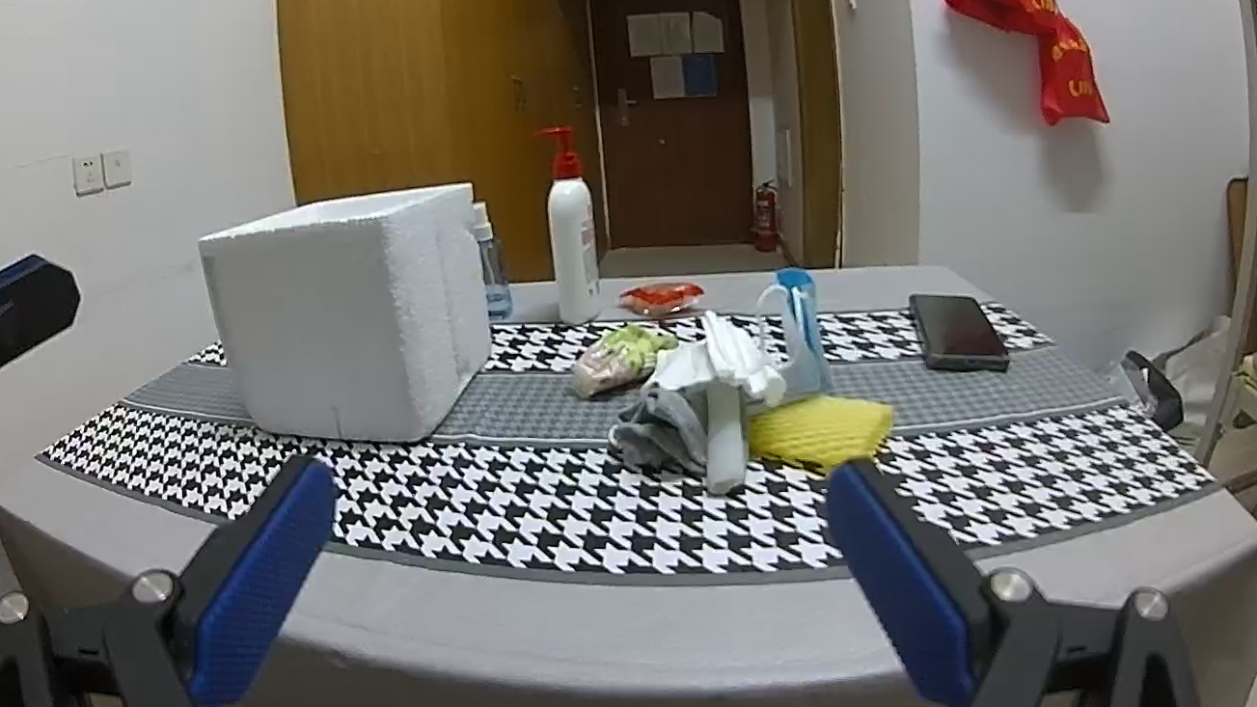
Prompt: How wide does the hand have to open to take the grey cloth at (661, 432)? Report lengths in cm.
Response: 5.5

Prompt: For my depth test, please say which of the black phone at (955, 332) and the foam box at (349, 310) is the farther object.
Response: black phone

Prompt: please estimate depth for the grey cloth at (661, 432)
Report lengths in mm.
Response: 342

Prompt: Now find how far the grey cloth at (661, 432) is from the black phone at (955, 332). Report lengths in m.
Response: 0.312

